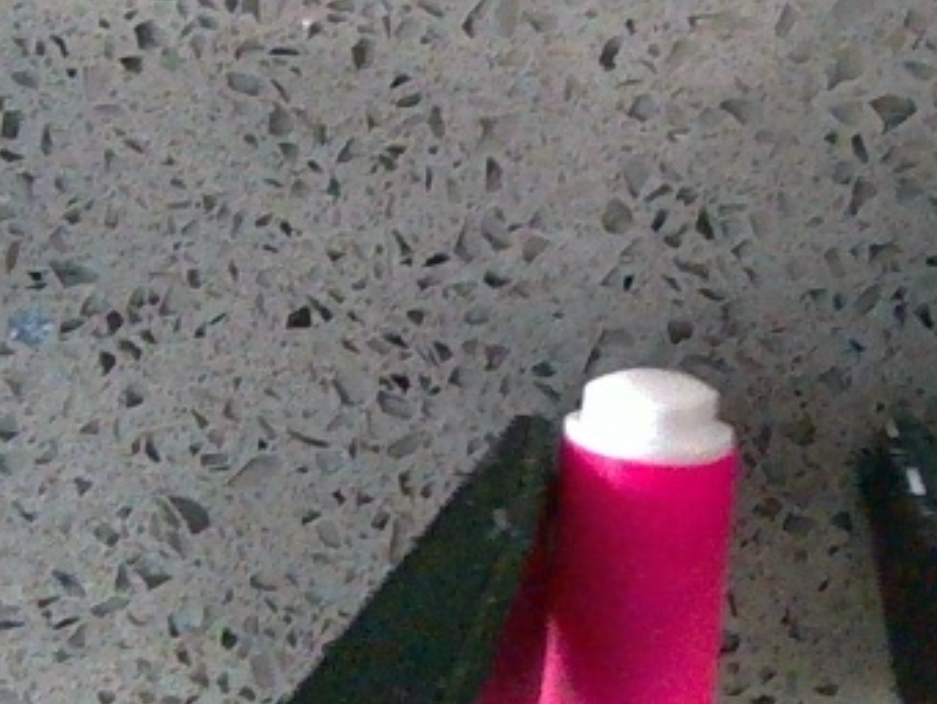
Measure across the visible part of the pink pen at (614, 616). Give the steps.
Real size ≈ 1.4 cm
Opposite edges: (549, 610), (719, 626)
Size in pixels = √((719 − 549)² + (626 − 610)²) = 171 px
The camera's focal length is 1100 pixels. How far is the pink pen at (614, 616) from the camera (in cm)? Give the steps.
Distance from the camera = focal length × real size ÷ size in pixels = 1100 × 1.4 ÷ 171 = 9.0 cm
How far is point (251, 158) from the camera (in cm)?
10.5
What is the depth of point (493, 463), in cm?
9.1
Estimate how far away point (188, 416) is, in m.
0.106
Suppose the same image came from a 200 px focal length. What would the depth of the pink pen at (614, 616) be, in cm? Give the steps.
Distance from the camera = focal length × real size ÷ size in pixels = 200 × 1.4 ÷ 171 = 1.6 cm
